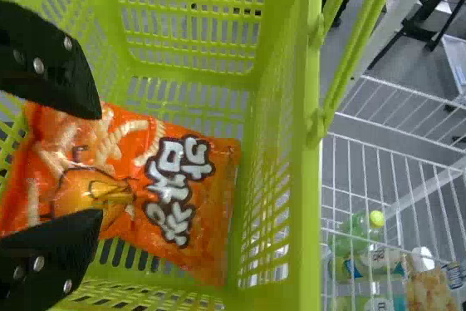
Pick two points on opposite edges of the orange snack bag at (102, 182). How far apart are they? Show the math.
Physical size ~ 20.2 cm
Endpoints: (12, 166), (231, 207)
Size in the image = sqrt((231 - 12)**2 + (207 - 166)**2) = 223 px
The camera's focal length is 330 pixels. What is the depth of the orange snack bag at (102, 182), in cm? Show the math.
Depth = focal length * physical size / size in the image = 330 * 20.2 / 223 = 29.9 cm
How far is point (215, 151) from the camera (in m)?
0.344
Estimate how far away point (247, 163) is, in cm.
38.2
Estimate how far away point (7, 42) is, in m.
0.111
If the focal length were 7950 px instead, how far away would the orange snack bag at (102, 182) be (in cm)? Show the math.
Depth = focal length * physical size / size in the image = 7950 * 20.2 / 223 = 720.1 cm
